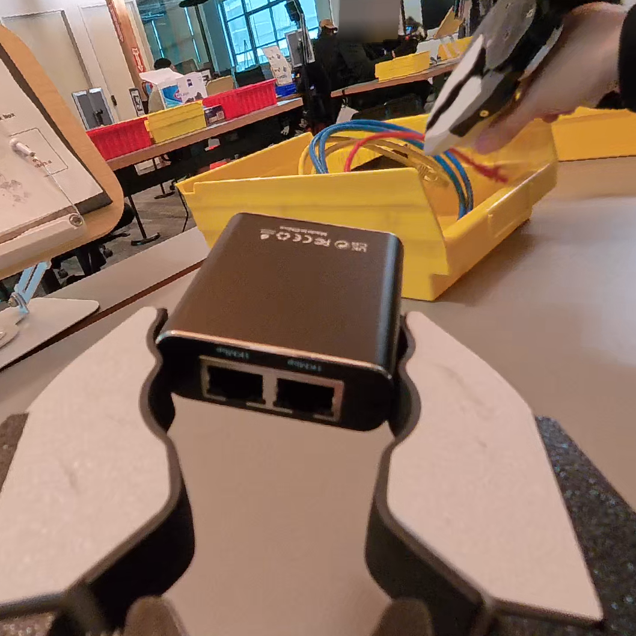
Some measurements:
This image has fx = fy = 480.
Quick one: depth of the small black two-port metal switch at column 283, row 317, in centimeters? 10.7 cm
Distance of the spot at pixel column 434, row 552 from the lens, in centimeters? 6.5 cm
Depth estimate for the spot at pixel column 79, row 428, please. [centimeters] 8.1 cm
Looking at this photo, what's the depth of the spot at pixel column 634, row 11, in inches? 13.3 in
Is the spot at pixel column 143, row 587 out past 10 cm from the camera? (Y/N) N
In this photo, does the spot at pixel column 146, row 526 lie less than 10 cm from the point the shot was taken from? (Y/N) Y
